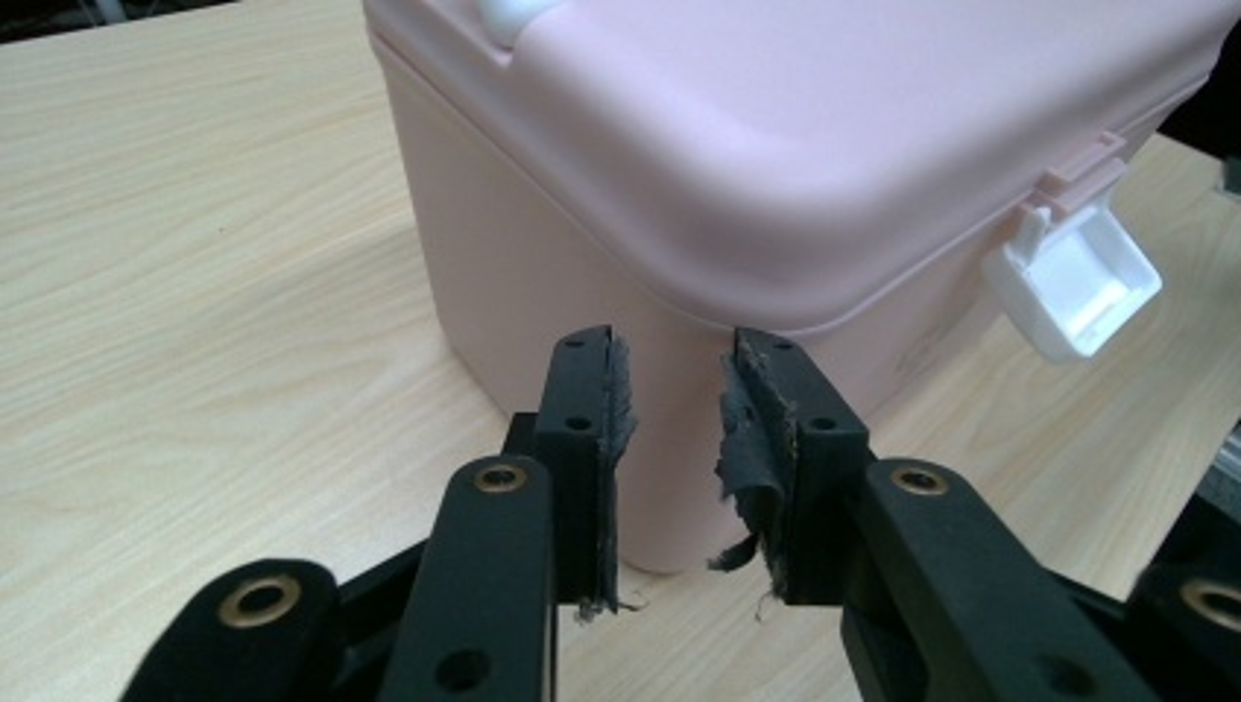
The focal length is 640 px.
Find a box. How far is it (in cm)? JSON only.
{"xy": [703, 168], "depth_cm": 10.2}
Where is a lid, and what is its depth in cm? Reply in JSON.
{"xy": [777, 144], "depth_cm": 10.3}
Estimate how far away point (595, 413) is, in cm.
8.0
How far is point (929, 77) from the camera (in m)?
0.123
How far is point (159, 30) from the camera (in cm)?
41.3
